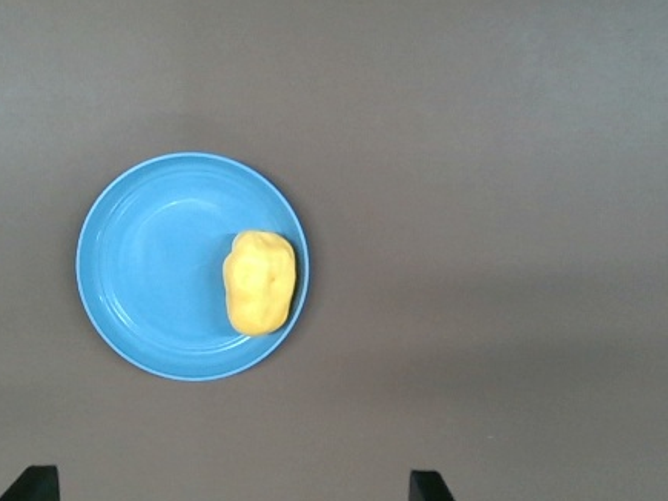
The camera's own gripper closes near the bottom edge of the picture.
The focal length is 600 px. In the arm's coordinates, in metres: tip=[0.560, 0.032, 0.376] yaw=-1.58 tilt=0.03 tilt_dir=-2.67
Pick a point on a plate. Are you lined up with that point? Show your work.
Plate: at (157, 234)
Going straight down, the gripper lands at: (256, 284)
Error right in the image ~ -0.087 m
Error up in the image ~ 0.039 m
Image right, in the arm's axes = (cos(yaw), sin(yaw)) = (cos(-1.58), sin(-1.58)) = (-0.009, -1.000)
Image up, in the arm's axes = (-sin(yaw), cos(yaw)) = (1.000, -0.009)
Move = error right * image right + error up * image up = -0.087 * (-0.009, -1.000) + 0.039 * (1.000, -0.009) = (0.040, 0.087) m
New position = tip + move = (0.560, 0.032) + (0.040, 0.087) = (0.600, 0.119) m
Length of the move = sqrt(0.040**2 + 0.087**2) = 0.096 m
Lined up (within 0.02 m)? 0.096 >= 0.02, so no
